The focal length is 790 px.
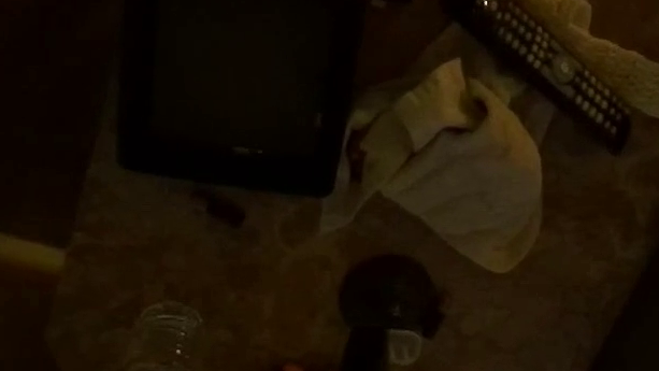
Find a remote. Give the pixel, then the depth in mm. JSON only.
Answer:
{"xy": [543, 63], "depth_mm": 648}

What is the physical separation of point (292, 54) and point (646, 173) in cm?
35.3

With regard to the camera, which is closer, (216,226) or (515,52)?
(515,52)

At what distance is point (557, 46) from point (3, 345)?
787 mm

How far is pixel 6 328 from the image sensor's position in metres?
1.100

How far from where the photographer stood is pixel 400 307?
0.758m

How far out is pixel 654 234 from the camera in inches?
29.87

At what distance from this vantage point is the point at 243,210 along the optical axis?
2.406ft

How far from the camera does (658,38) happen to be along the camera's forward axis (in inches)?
27.11

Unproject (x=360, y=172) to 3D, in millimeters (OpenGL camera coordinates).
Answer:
(28, 11, -693)

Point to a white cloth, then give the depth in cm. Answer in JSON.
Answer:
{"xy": [462, 160], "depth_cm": 66.6}

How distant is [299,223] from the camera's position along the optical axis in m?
0.740

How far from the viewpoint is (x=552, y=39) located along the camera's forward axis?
658 millimetres

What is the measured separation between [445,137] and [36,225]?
2.965ft

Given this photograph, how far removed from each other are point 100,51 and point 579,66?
2.688 feet

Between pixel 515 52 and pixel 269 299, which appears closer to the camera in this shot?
pixel 515 52

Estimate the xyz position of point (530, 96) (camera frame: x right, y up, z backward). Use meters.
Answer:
(0.175, 0.079, -0.679)

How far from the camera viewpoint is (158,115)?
695 millimetres

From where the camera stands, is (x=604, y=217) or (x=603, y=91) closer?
(x=603, y=91)
